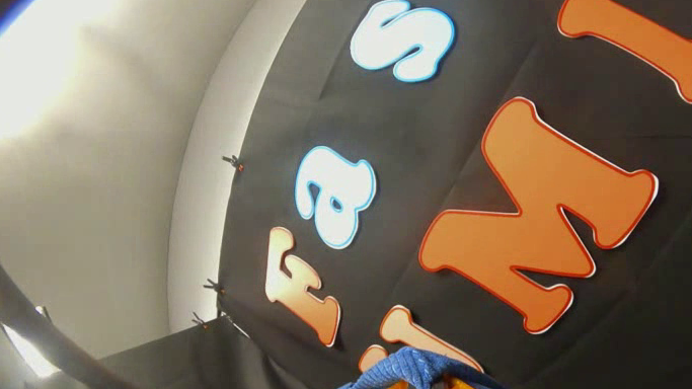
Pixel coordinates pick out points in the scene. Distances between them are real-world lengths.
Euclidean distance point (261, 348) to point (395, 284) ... 23.4 inches.
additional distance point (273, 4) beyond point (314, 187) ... 11.4 inches.
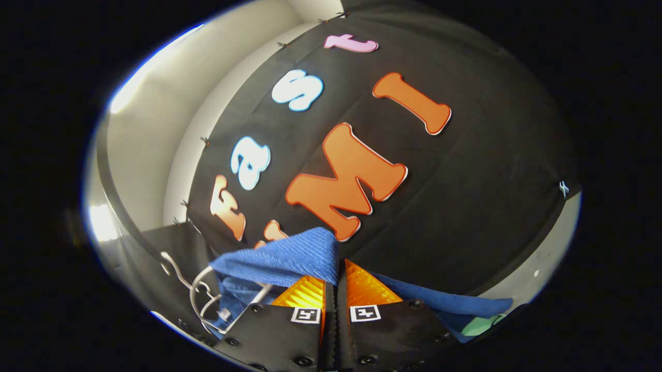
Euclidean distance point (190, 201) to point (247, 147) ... 22.7 inches.
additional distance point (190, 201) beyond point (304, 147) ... 6.4 inches.
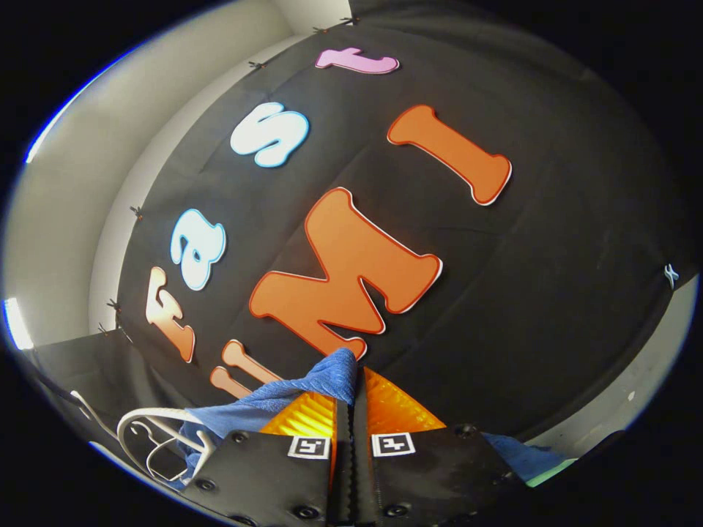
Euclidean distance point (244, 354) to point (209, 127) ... 31.6 inches.
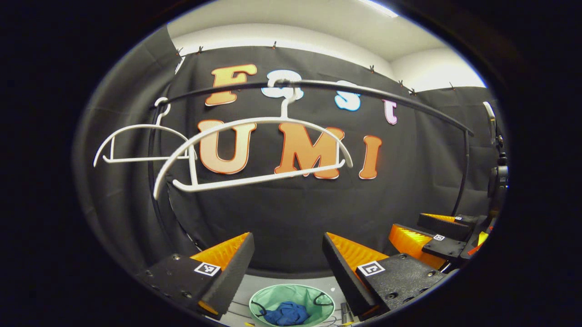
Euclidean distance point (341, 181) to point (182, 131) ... 37.4 inches.
